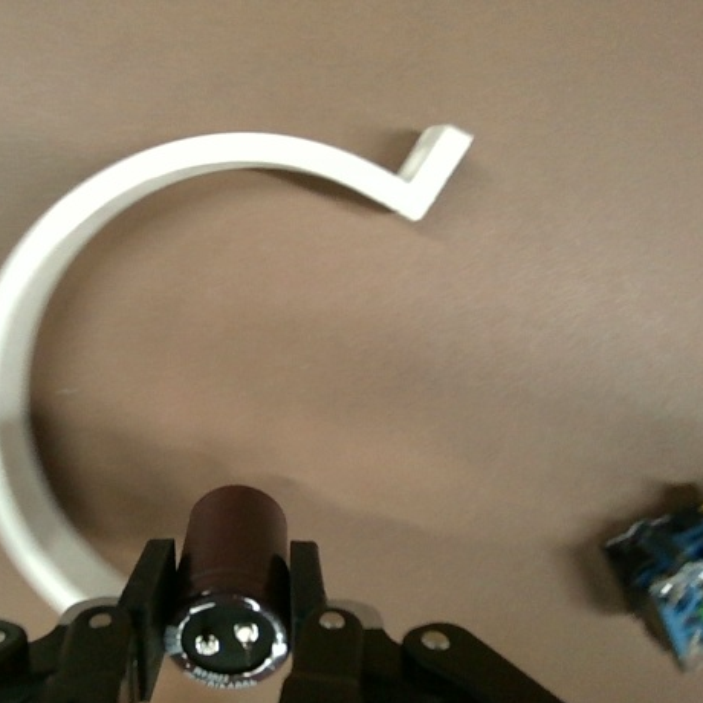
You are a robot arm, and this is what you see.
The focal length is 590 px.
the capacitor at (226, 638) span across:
2.5 centimetres
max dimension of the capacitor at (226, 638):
5.0 centimetres
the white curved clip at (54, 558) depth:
17.9 centimetres
